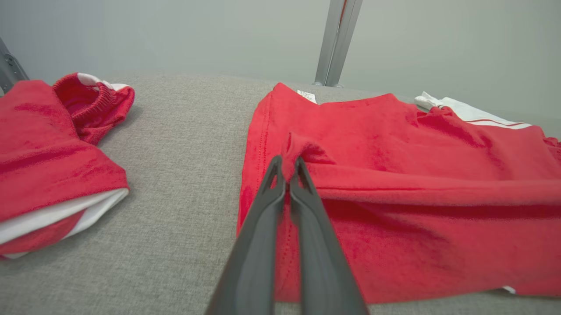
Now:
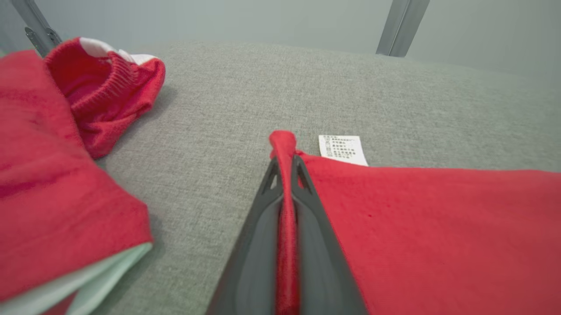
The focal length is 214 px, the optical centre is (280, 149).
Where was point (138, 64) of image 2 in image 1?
[116, 90]
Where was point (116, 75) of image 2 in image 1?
[102, 97]
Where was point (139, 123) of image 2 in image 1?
[114, 130]
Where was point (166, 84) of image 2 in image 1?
[135, 104]
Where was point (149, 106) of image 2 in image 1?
[122, 118]
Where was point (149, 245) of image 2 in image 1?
[127, 191]
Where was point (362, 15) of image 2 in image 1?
[299, 52]
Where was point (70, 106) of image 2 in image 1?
[71, 116]
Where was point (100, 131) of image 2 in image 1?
[89, 133]
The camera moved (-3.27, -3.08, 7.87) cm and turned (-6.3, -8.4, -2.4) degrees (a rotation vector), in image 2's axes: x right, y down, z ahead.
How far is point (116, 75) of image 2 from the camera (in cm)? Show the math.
Same point in image 1: (102, 97)
Lens distortion: small
Corrected for the turn = (102, 97) rotated by (6.3, 8.4, 2.4) degrees = (147, 72)
Disparity in x = 147 - 116 = 31 px
Pixels from centre = 147 - 280 = -133 px
Depth = (focal length * move right - pixels from centre * move ahead) / disparity = (214 * (-3.27) - (-133) * 7.87) / 31 = (-699.78 - (-1046.71)) / 31 = 346.93 / 31 = 11.2 cm
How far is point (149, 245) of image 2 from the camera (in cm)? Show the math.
Same point in image 1: (127, 191)
Lens distortion: small
Corrected for the turn = (127, 191) rotated by (6.3, 8.4, 2.4) degrees = (171, 159)
Disparity in y = 159 - 245 = -86 px
Pixels from centre = 159 - 149 = 10 px
Depth = (focal length * move down - pixels from centre * move ahead) / disparity = (214 * (-3.08) - 10 * 7.87) / (-86) = (-659.12 - 78.7) / (-86) = -737.82 / (-86) = 8.6 cm
